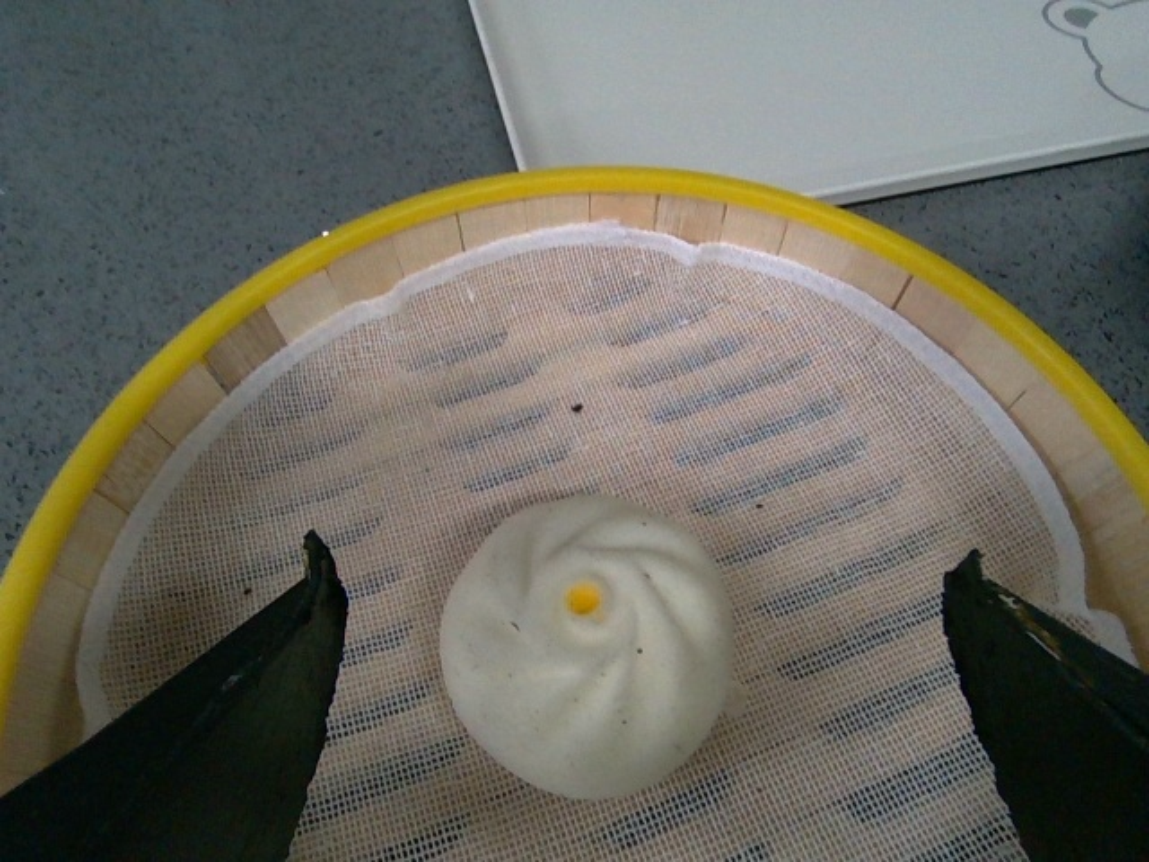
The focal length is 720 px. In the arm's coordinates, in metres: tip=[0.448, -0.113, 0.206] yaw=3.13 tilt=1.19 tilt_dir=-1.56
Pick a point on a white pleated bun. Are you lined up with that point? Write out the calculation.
White pleated bun: pixel (587, 645)
Where the gripper would land if lowered straight down: (632, 659)
Offset right in the picture: about -0.008 m
Offset up in the picture: about 0.002 m
Picture right, in the arm's axes = (cos(yaw), sin(yaw)) = (cos(3.13), sin(3.13)) = (-1.000, 0.012)
Picture up, in the arm's axes = (-sin(yaw), cos(yaw)) = (-0.012, -1.000)
Move = offset right * picture right + offset up * picture up = -0.008 * (-1.000, 0.012) + 0.002 * (-0.012, -1.000) = (0.008, -0.002) m
New position = tip + move = (0.448, -0.113) + (0.008, -0.002) = (0.456, -0.115) m
Length of the move = sqrt(0.008^2 + (-0.002)^2) = 0.008 m
Lined up (within 0.02 m)? 0.008 < 0.02, so yes
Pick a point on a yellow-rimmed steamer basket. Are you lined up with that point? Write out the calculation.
Yellow-rimmed steamer basket: pixel (216, 315)
Where the gripper would land if lowered straight down: (632, 659)
Offset right in the picture: about -0.090 m
Offset up in the picture: about 0.074 m
Picture right, in the arm's axes = (cos(yaw), sin(yaw)) = (cos(3.13), sin(3.13)) = (-1.000, 0.012)
Picture up, in the arm's axes = (-sin(yaw), cos(yaw)) = (-0.012, -1.000)
Move = offset right * picture right + offset up * picture up = -0.090 * (-1.000, 0.012) + 0.074 * (-0.012, -1.000) = (0.089, -0.075) m
New position = tip + move = (0.448, -0.113) + (0.089, -0.075) = (0.537, -0.188) m
Length of the move = sqrt(0.089^2 + (-0.075)^2) = 0.116 m
Lined up (within 0.02 m)? 0.116 >= 0.02, so no
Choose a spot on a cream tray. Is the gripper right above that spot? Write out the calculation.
Cream tray: pixel (808, 88)
Where the gripper would land if lowered straight down: (632, 659)
Offset right in the picture: about 0.088 m
Offset up in the picture: about 0.263 m
Picture right, in the arm's axes = (cos(yaw), sin(yaw)) = (cos(3.13), sin(3.13)) = (-1.000, 0.012)
Picture up, in the arm's axes = (-sin(yaw), cos(yaw)) = (-0.012, -1.000)
Move = offset right * picture right + offset up * picture up = 0.088 * (-1.000, 0.012) + 0.263 * (-0.012, -1.000) = (-0.091, -0.262) m
New position = tip + move = (0.448, -0.113) + (-0.091, -0.262) = (0.357, -0.375) m
Length of the move = sqrt((-0.091)^2 + (-0.262)^2) = 0.277 m
Lined up (within 0.02 m)? 0.277 >= 0.02, so no
